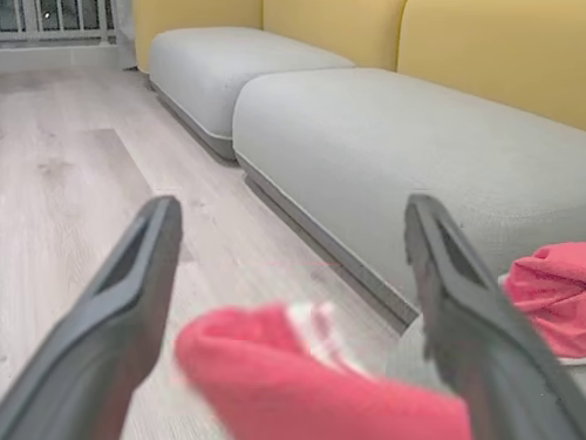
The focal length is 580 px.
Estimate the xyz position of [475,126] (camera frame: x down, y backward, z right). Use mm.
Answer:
(-204, -1217, 393)

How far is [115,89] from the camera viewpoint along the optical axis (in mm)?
3007

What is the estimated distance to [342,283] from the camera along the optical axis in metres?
1.339

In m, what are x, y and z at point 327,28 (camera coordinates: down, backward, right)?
(-0.820, -2.369, 0.144)

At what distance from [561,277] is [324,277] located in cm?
83.3

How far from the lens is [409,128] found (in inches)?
47.37

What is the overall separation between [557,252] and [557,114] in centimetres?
97.5

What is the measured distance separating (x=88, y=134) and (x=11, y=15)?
177.4 cm

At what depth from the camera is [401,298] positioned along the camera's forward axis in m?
1.086

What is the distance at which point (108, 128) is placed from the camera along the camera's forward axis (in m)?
2.385

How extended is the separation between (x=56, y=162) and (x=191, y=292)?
39.87 inches

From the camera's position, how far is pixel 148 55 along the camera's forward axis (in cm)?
294.5

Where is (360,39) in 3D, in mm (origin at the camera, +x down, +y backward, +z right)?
(-698, -2136, 257)

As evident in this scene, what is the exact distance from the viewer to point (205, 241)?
152.1 centimetres

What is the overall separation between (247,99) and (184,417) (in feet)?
3.372

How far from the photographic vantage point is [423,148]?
1111 millimetres

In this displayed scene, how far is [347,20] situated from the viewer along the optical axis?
7.269 ft

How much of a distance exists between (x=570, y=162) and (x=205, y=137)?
4.458 ft
